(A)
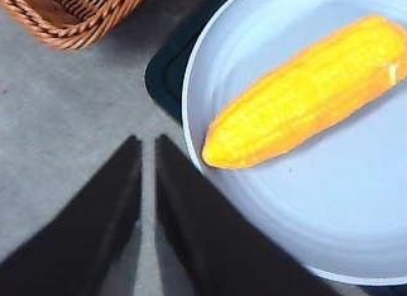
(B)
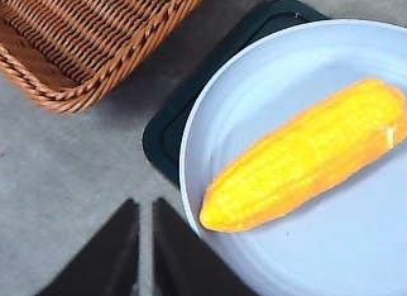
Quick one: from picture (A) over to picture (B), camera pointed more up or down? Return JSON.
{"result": "up"}

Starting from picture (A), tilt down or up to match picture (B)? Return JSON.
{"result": "up"}

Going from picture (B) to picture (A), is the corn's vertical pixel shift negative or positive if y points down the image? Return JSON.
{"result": "negative"}

